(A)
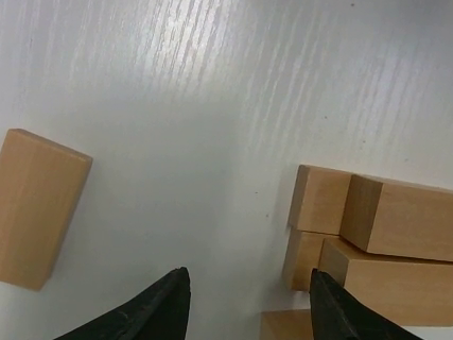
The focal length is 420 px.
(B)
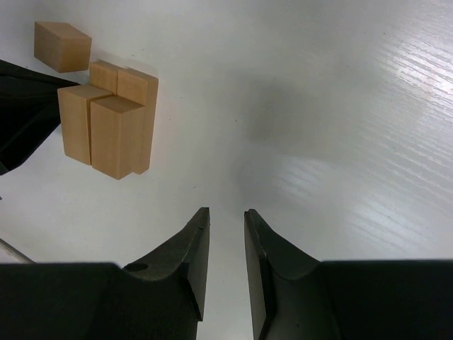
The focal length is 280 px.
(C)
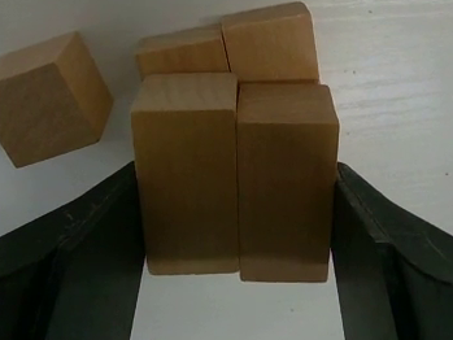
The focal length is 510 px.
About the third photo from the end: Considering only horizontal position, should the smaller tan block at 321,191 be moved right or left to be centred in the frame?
Left
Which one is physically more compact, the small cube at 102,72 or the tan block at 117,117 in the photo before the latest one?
The small cube
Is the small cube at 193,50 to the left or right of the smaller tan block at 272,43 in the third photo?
Left
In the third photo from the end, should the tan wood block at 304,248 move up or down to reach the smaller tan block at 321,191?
Up
